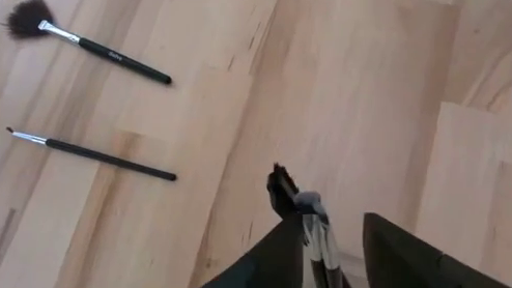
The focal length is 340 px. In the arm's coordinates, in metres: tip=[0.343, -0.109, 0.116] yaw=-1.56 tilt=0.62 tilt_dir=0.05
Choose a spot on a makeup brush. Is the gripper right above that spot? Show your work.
Makeup brush: pixel (30, 22)
Going straight down, the gripper lands at: (325, 247)
Error right in the picture: about -0.235 m
Error up in the picture: about 0.178 m
Picture right, in the arm's axes = (cos(yaw), sin(yaw)) = (cos(-1.56), sin(-1.56)) = (0.011, -1.000)
Picture up, in the arm's axes = (-sin(yaw), cos(yaw)) = (1.000, 0.011)
Move = error right * picture right + error up * picture up = -0.235 * (0.011, -1.000) + 0.178 * (1.000, 0.011) = (0.175, 0.237) m
Target = tip + move = (0.343, -0.109) + (0.175, 0.237) = (0.518, 0.128) m
Distance to move = sqrt(0.175^2 + 0.237^2) = 0.295 m
Lined up (within 0.02 m)? 0.295 >= 0.02, so no
